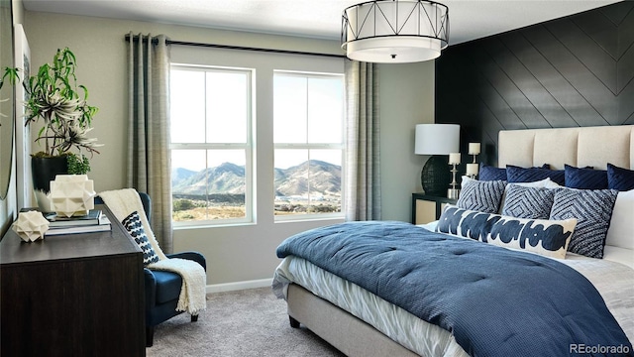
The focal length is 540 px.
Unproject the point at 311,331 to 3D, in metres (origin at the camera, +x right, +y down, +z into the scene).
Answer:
(-0.04, 1.12, 3.91)

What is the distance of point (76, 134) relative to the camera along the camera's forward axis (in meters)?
2.81

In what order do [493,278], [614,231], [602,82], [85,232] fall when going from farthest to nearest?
[602,82]
[614,231]
[493,278]
[85,232]

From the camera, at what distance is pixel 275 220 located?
5398 millimetres

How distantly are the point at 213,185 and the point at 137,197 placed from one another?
3.34 feet

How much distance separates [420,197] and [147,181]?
282 cm

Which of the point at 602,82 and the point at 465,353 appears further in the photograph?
the point at 602,82

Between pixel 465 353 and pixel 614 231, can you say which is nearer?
pixel 465 353

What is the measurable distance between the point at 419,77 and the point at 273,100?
1.74 meters

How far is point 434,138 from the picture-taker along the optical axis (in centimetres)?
547

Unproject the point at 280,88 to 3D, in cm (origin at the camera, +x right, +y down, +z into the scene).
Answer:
(-36, -90, 537)

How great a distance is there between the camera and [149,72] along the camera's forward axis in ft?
15.3

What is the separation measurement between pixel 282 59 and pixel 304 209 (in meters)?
1.54

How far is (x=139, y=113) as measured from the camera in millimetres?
4613

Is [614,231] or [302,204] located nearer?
[614,231]

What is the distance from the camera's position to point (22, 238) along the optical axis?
1.94 m

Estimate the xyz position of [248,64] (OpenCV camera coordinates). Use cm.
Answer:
(-66, -109, 513)

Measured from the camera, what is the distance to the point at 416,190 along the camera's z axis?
6.00 metres

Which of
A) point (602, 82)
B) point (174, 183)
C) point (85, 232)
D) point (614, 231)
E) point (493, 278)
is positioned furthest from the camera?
point (174, 183)

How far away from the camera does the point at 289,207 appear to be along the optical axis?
5496 mm

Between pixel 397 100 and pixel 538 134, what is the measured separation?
1.67 meters

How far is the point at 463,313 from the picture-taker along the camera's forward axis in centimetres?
228

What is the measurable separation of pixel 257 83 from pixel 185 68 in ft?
2.22
